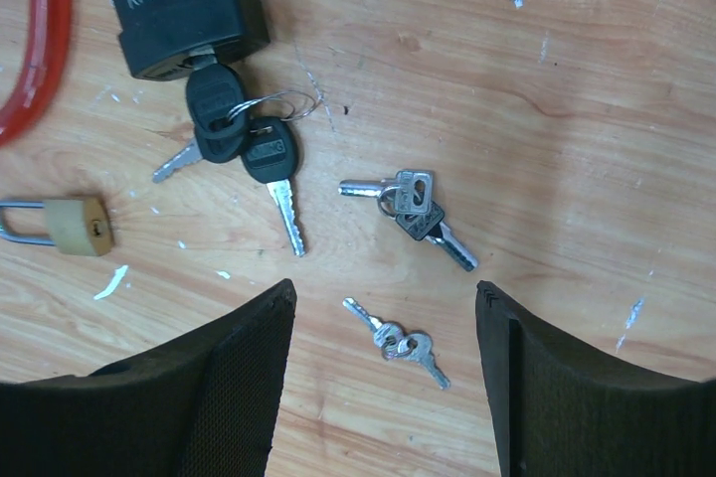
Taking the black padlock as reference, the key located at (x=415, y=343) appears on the right side in the photo.
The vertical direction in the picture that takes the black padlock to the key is down.
